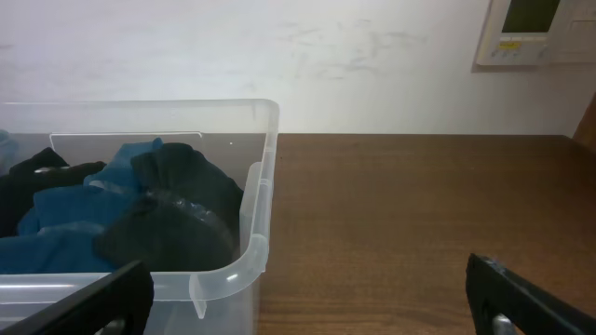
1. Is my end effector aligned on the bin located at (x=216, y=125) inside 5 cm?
Nope
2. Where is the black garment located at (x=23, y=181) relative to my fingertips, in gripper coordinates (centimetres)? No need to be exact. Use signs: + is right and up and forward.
-30, -8, 22
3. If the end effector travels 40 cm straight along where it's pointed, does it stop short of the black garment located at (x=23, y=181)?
Nope
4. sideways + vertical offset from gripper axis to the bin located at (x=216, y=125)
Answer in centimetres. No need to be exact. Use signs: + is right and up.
-10, -4
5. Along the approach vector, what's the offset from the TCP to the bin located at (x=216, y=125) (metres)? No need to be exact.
0.29
